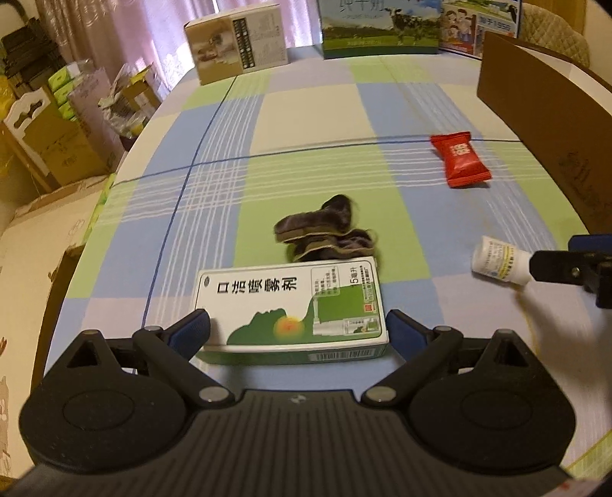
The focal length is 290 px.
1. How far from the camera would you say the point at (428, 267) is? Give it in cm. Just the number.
19.3
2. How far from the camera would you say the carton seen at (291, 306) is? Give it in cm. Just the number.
15.6
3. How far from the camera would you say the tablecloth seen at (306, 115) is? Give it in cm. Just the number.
34.6
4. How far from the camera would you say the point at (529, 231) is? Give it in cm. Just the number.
19.5
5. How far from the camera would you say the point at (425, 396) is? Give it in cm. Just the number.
5.5
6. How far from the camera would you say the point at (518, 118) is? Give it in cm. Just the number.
26.5
